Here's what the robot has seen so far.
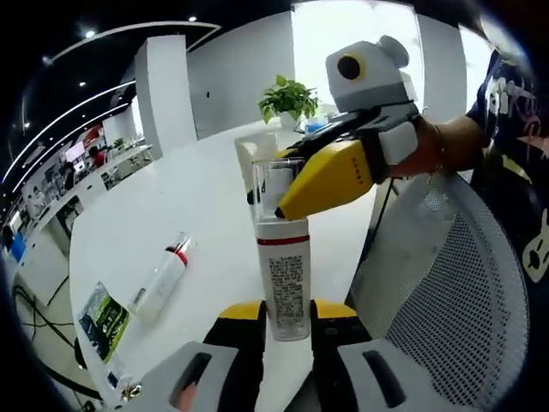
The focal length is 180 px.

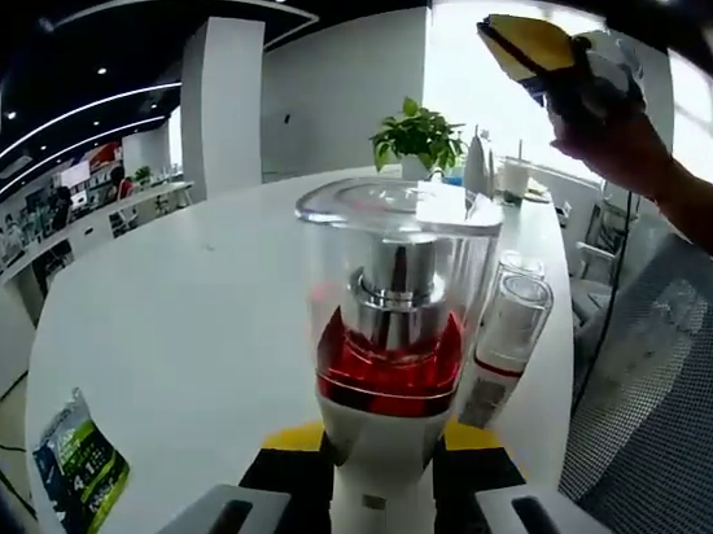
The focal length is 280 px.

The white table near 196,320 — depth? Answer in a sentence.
The white table near 196,320 appears at a camera distance of 28.1 cm.

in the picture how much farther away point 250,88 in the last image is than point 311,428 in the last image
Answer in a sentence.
Measured from the camera, point 250,88 in the last image sits behind point 311,428 in the last image by 216.0 cm.

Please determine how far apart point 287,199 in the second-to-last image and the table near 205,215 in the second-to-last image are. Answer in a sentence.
In the real scene, point 287,199 in the second-to-last image and the table near 205,215 in the second-to-last image are separated by 34.8 cm, point to point.

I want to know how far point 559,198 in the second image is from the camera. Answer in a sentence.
The depth of point 559,198 in the second image is 164.3 cm.

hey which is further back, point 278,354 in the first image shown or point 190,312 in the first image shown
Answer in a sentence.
Given point 278,354 in the first image shown and point 190,312 in the first image shown, the farther one from the lens is point 190,312 in the first image shown.

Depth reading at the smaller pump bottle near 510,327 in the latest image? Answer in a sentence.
The smaller pump bottle near 510,327 in the latest image is at a depth of 10.5 cm.

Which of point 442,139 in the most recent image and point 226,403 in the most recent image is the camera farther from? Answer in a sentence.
Of the pair point 442,139 in the most recent image and point 226,403 in the most recent image, the one farther out is point 442,139 in the most recent image.

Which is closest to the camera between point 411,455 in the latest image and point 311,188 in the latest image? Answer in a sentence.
Looking at point 411,455 in the latest image and point 311,188 in the latest image, what sits nearer the lens is point 411,455 in the latest image.

